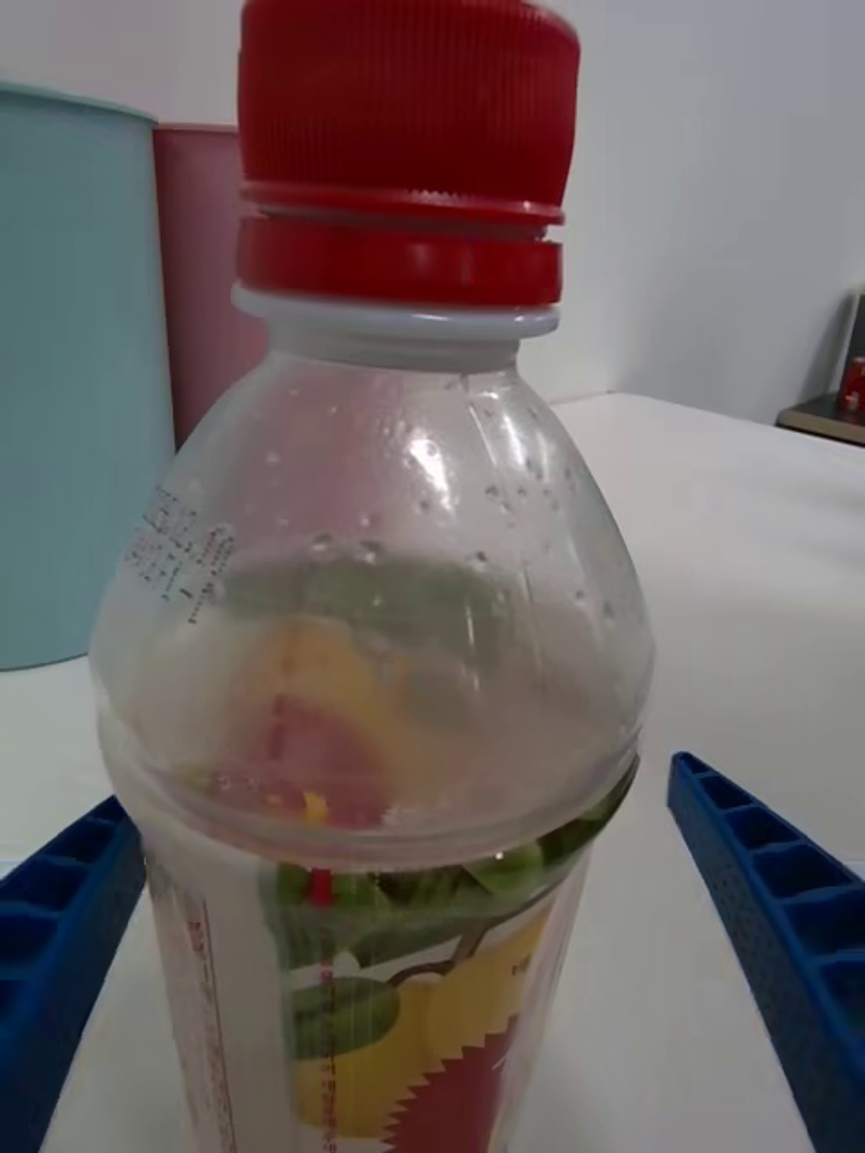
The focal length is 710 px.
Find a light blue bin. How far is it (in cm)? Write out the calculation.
Pixel: (85, 399)
Edge pixels: (86, 103), (86, 649)
Apparent size = 649 - 103 = 546 px
Real size ≈ 21.8 cm
Depth = focal length × real size / apparent size = 710 × 21.8 / 546 = 28.3 cm
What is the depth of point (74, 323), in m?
0.271
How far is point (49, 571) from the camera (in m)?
0.303
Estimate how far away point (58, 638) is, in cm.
31.8
